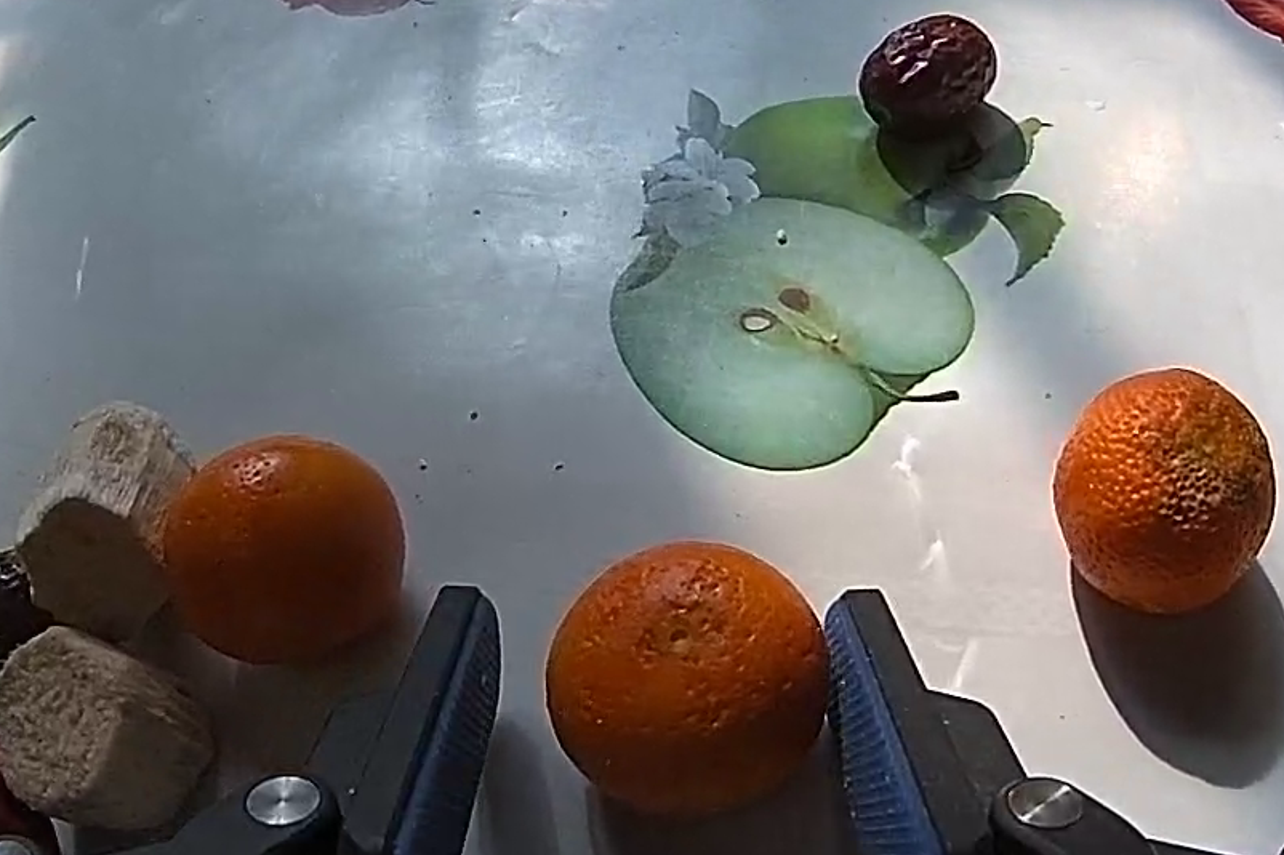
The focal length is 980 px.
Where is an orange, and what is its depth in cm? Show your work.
Position in the image: (689, 665)
Edge pixels: (546, 678), (825, 678)
Size in the image = 825 − 546 = 279 px
Physical size ≈ 3.2 cm
Distance from the camera = focal length × physical size ÷ size in the image = 980 × 3.2 ÷ 279 = 11.2 cm
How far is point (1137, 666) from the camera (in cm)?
11.8
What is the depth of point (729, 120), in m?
0.195
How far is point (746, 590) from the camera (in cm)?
10.9
